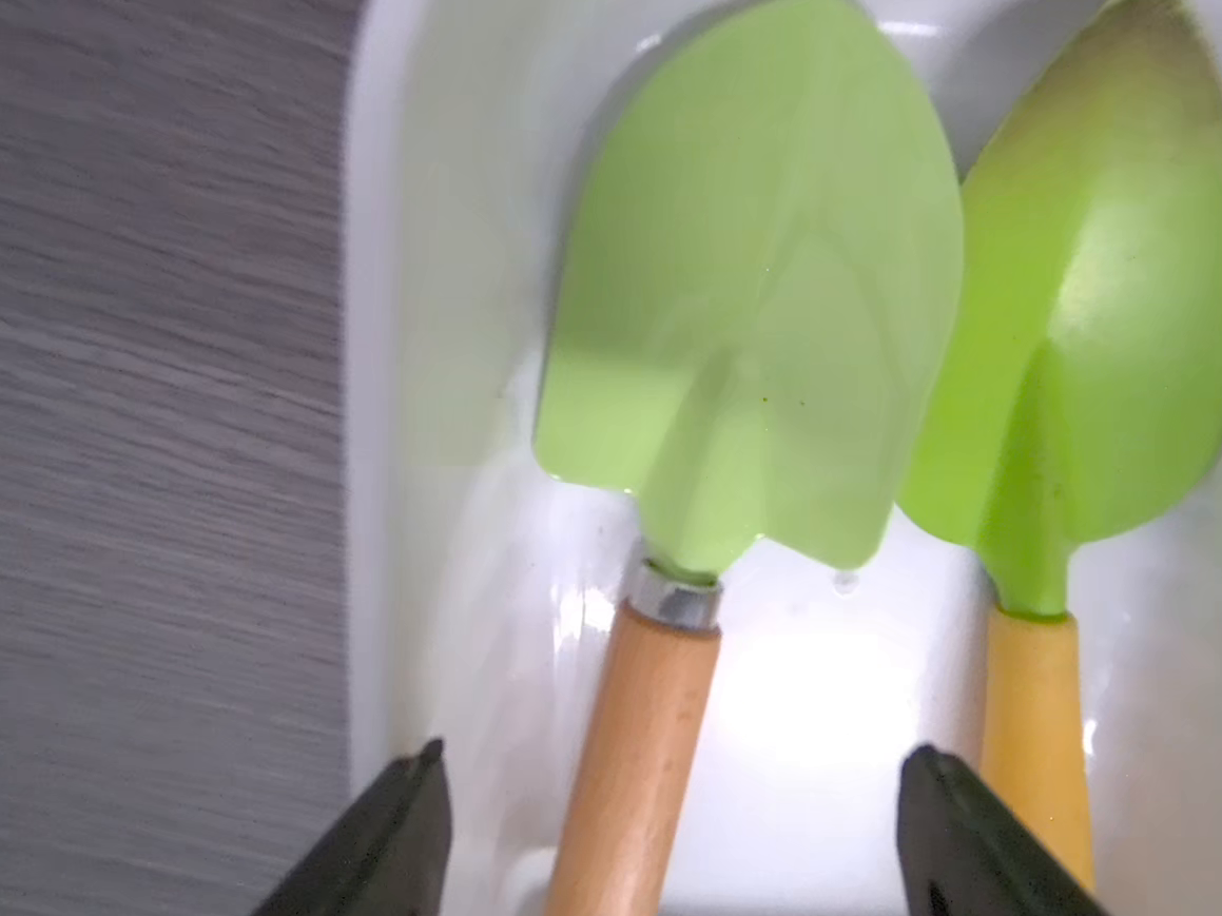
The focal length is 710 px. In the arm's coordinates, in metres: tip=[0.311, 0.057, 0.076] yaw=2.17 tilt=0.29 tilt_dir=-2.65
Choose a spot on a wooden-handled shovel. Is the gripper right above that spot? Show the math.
Wooden-handled shovel: at (758, 285)
Spot straight below the gripper: (651, 640)
Gap right in the picture ≈ 0.020 m
Gap up in the picture ≈ 0.063 m
Picture right, in the arm's axes = (cos(yaw), sin(yaw)) = (cos(2.17), sin(2.17)) = (-0.564, 0.826)
Picture up, in the arm's axes = (-sin(yaw), cos(yaw)) = (-0.826, -0.564)
Move = gap right × picture right + gap up × picture up = 0.020 × (-0.564, 0.826) + 0.063 × (-0.826, -0.564) = (-0.063, -0.019) m
New position = tip + move = (0.311, 0.057) + (-0.063, -0.019) = (0.248, 0.038) m
Length of the move = √((-0.063)² + (-0.019)²) = 0.066 m
Lined up (within 0.02 m)? 0.066 ≥ 0.02, so no
